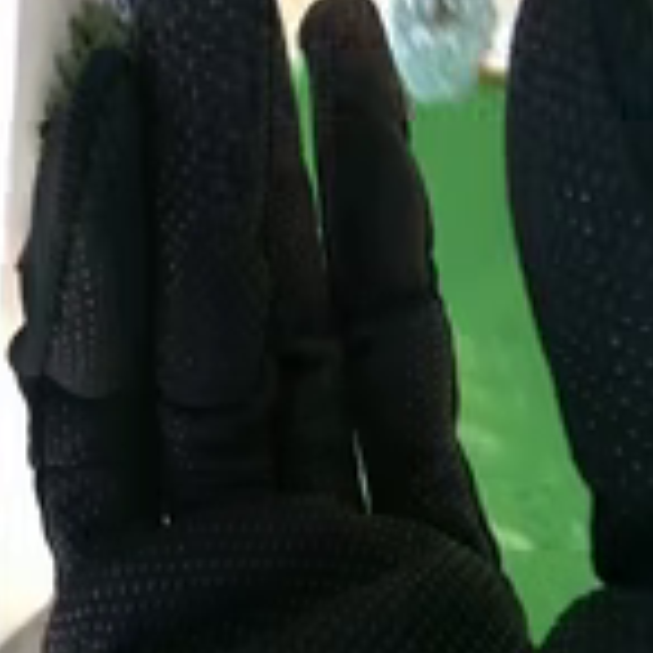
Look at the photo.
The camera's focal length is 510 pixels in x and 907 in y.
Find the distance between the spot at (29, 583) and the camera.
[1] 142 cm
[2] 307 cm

[2]

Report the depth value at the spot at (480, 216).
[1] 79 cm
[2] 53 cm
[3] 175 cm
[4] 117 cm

[4]

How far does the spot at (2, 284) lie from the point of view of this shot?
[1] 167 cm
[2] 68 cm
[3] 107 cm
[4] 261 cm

[4]

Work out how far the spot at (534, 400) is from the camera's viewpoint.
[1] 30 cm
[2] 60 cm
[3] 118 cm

[3]

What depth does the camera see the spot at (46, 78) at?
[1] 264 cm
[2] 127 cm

[1]

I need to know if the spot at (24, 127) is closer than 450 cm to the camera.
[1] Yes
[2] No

[1]

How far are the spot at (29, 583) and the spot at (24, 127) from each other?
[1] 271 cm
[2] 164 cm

[2]

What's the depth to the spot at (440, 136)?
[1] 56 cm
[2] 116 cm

[2]

